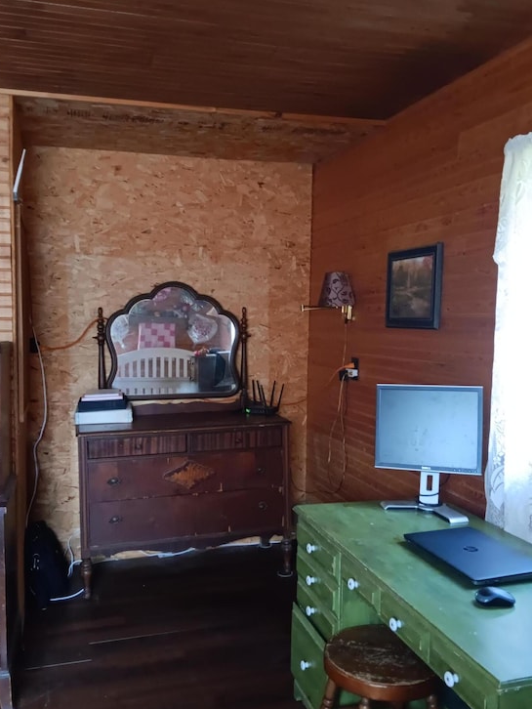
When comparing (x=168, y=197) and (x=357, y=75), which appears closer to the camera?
(x=357, y=75)

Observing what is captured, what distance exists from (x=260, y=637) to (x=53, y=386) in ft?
6.00

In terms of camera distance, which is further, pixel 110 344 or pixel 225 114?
pixel 110 344

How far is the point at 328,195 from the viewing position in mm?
3774

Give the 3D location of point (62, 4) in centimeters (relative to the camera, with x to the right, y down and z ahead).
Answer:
(-64, -110, 196)

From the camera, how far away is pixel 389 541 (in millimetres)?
2020

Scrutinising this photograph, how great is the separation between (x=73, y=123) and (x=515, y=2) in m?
2.08

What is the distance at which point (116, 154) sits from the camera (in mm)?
3630

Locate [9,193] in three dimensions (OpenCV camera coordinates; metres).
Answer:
(-1.11, -0.69, 2.65)

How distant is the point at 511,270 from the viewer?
2.15 metres

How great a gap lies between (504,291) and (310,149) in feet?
6.06

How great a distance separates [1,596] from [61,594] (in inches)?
37.3

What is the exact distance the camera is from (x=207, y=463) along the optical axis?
337 cm

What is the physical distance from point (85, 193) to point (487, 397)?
2.52 m

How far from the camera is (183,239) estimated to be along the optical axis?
3.80 metres

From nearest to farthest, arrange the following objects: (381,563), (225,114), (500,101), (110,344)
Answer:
(381,563)
(500,101)
(225,114)
(110,344)

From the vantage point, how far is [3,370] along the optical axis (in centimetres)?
240

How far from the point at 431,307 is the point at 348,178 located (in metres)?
1.20

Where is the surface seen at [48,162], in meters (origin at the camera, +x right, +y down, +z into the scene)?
(-1.24, -1.09, 3.52)

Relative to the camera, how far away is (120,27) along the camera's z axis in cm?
211

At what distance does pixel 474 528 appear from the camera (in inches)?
83.8

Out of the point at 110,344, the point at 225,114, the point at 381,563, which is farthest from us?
the point at 110,344

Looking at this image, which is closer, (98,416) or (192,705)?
(192,705)
